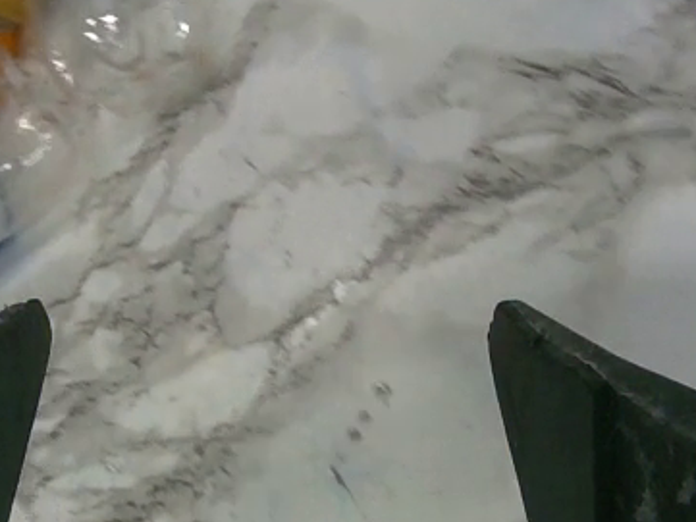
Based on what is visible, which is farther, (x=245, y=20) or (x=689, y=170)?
(x=245, y=20)

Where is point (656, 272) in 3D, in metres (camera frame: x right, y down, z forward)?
(0.091, 0.003, 0.231)

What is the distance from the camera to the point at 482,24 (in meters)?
0.249

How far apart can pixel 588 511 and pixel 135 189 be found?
23.7 centimetres

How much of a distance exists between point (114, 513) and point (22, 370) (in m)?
0.192

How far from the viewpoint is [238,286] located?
283 millimetres

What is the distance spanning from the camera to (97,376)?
307mm

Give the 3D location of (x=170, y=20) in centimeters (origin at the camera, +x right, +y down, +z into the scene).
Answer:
(-6.2, -8.4, 25.7)

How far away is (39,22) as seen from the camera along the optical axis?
0.252 metres

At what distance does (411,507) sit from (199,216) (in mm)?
130

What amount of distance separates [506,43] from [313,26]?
0.070 metres

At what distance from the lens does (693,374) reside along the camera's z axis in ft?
0.748

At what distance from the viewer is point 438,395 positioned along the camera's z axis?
25.6 cm

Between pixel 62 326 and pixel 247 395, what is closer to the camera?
pixel 247 395

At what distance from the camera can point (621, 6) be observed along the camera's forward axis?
0.767 feet

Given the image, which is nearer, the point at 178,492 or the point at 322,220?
the point at 322,220

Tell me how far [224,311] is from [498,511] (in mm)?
118

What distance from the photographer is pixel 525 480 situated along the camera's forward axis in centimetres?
13.3

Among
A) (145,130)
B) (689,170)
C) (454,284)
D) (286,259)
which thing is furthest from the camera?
(145,130)

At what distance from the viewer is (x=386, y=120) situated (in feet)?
0.858

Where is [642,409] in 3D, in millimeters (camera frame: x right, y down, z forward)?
(35, 17, 92)

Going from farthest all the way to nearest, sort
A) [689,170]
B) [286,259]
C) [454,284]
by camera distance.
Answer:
[286,259] > [454,284] > [689,170]
